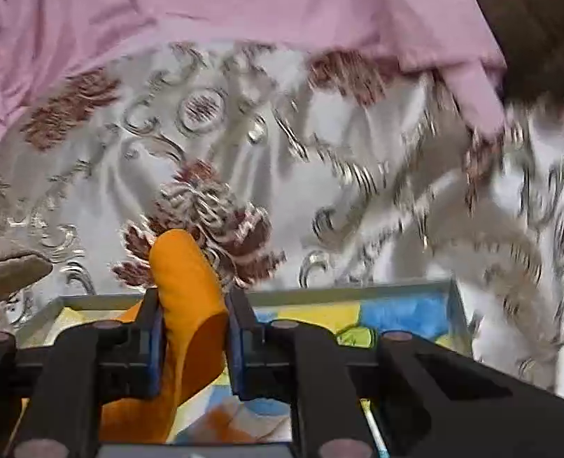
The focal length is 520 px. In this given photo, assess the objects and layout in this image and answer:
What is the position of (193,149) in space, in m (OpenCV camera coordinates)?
(-0.092, -0.083, 0.533)

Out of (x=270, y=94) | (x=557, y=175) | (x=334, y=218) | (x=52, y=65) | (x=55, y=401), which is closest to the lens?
(x=55, y=401)

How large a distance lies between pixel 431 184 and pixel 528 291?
17.2 cm

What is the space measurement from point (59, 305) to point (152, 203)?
0.141m

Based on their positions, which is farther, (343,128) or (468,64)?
(468,64)

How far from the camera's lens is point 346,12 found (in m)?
0.825

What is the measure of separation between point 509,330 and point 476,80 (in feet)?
1.124

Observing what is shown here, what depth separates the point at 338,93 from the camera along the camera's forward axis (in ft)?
1.790

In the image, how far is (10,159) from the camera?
0.576 meters

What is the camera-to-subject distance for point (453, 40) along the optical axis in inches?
22.41

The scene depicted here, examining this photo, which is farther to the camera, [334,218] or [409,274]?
[334,218]

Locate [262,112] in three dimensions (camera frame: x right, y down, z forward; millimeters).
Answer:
(-19, -120, 529)

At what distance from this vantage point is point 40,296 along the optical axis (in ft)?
1.510

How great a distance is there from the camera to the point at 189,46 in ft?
2.117

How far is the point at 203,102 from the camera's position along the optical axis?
569 millimetres

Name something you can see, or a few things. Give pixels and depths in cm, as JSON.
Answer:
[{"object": "colourful patterned box", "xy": [420, 310], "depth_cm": 36.9}, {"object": "orange cloth", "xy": [185, 307], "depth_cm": 12.1}]

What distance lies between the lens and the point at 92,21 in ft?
2.930

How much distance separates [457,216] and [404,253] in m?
0.085
